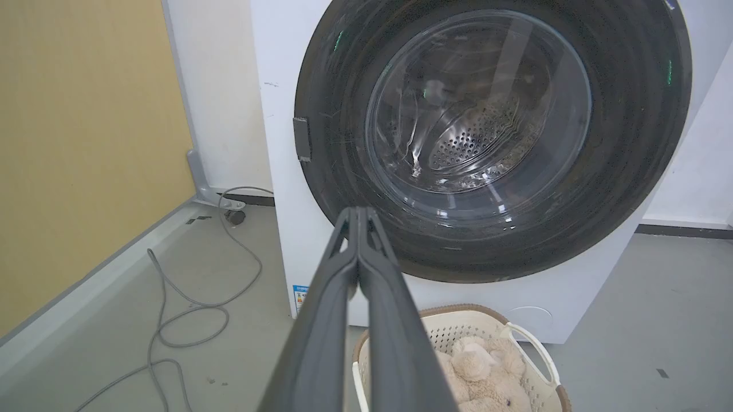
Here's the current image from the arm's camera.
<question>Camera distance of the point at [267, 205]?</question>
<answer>approx. 114.9 cm</answer>
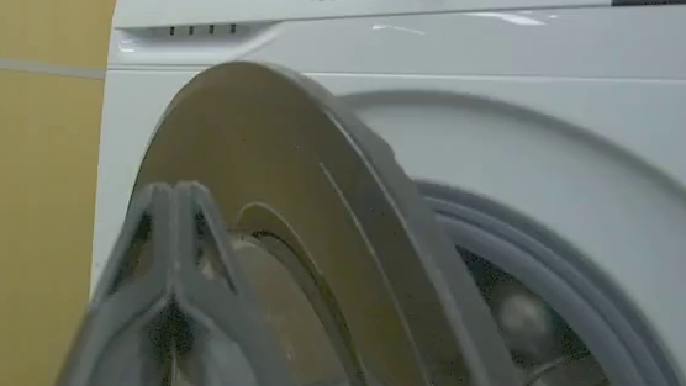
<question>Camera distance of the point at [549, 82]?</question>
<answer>approx. 38.8 cm</answer>
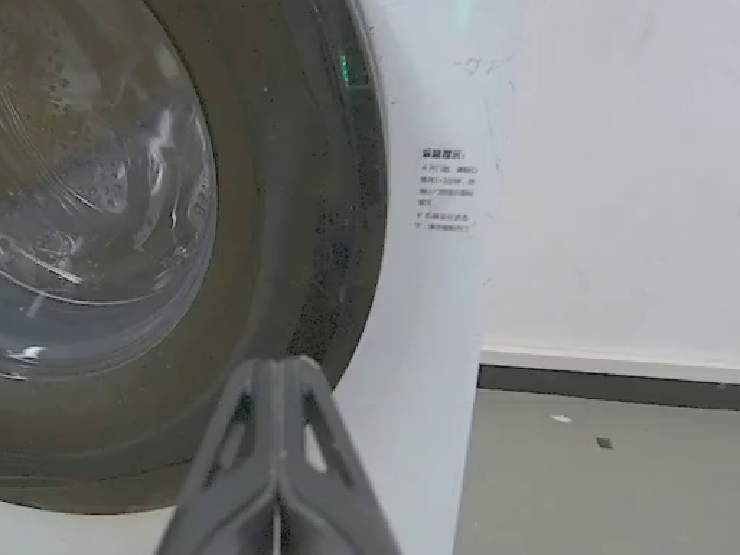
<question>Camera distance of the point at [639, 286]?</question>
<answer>approx. 93.6 cm</answer>
